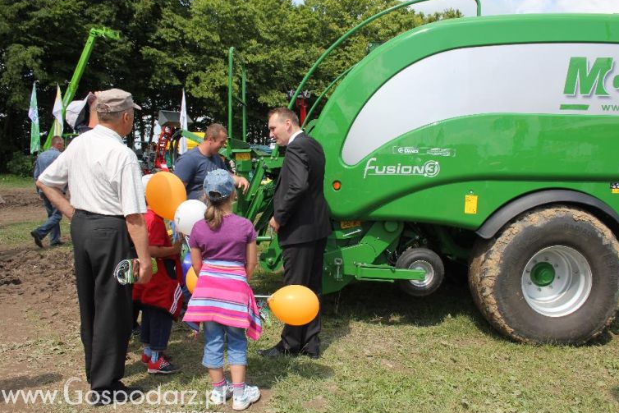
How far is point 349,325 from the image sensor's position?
446cm

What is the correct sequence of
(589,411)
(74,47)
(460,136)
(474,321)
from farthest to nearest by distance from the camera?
(74,47)
(474,321)
(460,136)
(589,411)

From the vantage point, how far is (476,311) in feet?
15.6

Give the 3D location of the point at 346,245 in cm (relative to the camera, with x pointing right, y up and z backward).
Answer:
(34, -35, -430)

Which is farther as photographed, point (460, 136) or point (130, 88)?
point (130, 88)

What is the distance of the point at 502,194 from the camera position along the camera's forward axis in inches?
152

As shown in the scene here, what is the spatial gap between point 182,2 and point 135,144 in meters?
9.69

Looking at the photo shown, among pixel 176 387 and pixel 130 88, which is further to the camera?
pixel 130 88

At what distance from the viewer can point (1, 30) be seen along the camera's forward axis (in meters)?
21.4

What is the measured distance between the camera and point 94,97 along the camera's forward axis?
332cm

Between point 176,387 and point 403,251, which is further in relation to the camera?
point 403,251

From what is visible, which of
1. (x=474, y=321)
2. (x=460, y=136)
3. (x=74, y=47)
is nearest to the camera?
(x=460, y=136)

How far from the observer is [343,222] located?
13.9 ft

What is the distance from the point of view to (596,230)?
3.81 m

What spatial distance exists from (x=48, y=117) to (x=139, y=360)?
26.2 m

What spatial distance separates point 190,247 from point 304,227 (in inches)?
38.3

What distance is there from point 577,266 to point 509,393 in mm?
1400

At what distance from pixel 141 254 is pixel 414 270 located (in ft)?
7.44

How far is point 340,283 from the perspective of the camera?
4.27m

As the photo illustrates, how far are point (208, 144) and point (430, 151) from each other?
7.47 feet

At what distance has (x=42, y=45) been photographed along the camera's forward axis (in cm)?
2377

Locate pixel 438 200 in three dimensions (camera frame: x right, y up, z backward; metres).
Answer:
(1.07, 0.05, -3.91)

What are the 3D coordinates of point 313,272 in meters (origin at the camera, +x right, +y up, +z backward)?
(0.03, -0.53, -3.87)
